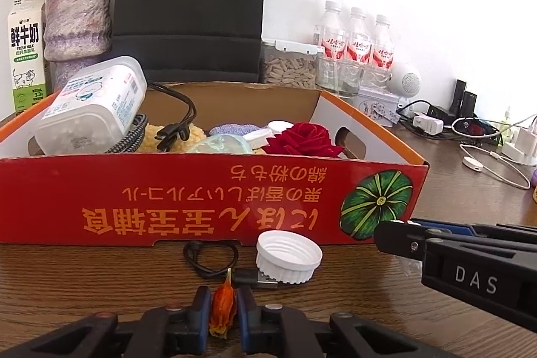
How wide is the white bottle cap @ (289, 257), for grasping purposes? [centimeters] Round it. Probably around 4 centimeters.
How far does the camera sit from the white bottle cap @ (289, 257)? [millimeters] That's 178 millimeters.
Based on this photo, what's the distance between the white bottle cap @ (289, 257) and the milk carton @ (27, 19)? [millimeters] 609 millimeters
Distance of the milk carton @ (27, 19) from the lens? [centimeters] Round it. Roughly 42 centimeters from the viewpoint.
